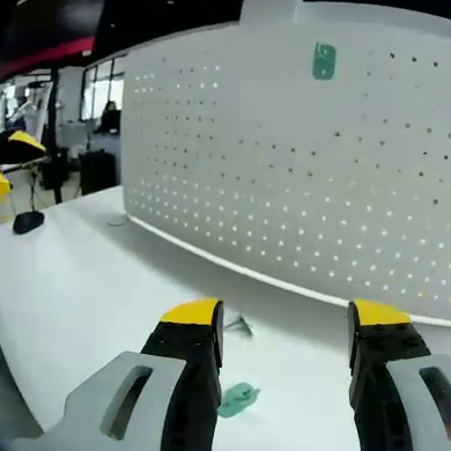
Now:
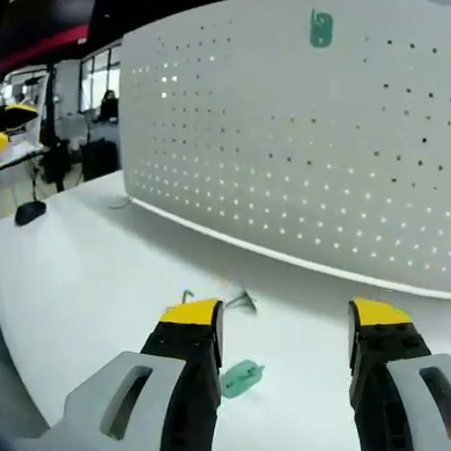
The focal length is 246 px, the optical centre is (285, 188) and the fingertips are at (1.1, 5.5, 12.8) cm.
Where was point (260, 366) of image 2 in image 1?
[255, 389]
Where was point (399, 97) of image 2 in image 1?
[398, 131]
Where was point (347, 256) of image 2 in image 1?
[342, 284]
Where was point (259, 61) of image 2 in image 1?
[261, 91]
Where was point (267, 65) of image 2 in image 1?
[269, 94]
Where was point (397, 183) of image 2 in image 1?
[392, 215]
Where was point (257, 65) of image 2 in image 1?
[259, 94]
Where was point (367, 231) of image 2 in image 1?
[362, 261]
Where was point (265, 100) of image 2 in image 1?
[266, 129]
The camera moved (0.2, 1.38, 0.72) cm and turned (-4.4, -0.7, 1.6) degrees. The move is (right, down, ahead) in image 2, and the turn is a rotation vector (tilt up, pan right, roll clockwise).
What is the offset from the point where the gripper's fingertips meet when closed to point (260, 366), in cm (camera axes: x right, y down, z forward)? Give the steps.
Match in image 1: (255, 389)
Lens distortion: too large to triangulate
Estimated depth ≈ 18.8 cm
Right of the camera ≈ -2.4 cm
Down from the camera ≈ 17.0 cm
Offset = (right, down, depth) - fingertips = (-2.4, 17.0, 18.8) - (1.1, 5.5, 12.8) = (-3.5, 11.5, 6.0) cm
If I closed now, would that point be between the fingertips? no
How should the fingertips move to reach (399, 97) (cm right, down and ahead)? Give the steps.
Match in image 1: (398, 131)
Lens distortion: too large to triangulate
Estimated depth ≈ 23.2 cm
Right of the camera ≈ 12.4 cm
Down from the camera ≈ -9.8 cm
Offset = (right, down, depth) - fingertips = (12.4, -9.8, 23.2) - (1.1, 5.5, 12.8) = (11.3, -15.3, 10.4) cm
If I closed now, would that point be between the fingertips? no
